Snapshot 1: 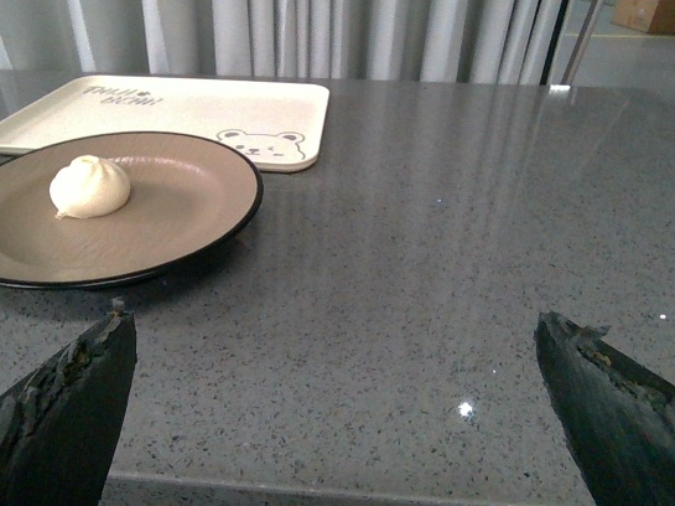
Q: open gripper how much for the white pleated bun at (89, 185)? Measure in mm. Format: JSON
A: {"answer_mm": 58}
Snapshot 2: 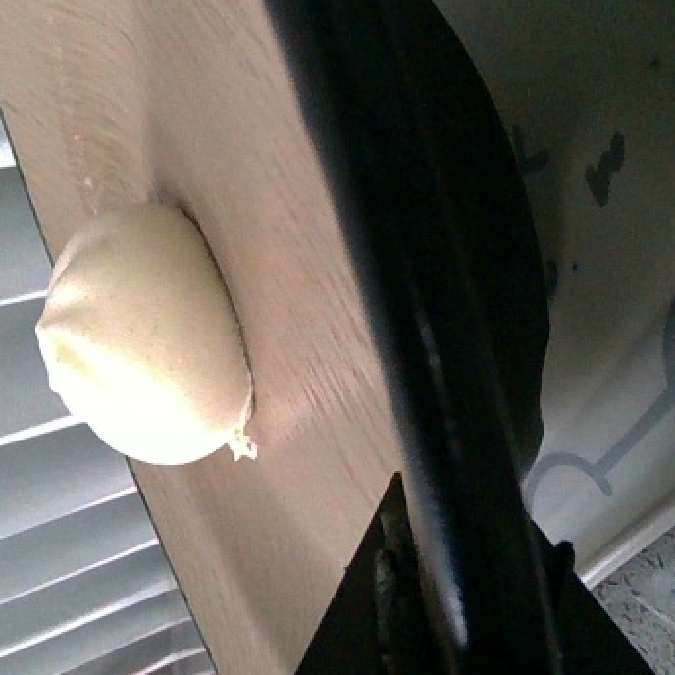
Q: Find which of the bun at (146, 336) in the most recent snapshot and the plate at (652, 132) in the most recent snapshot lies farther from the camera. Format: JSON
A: {"answer": "bun"}
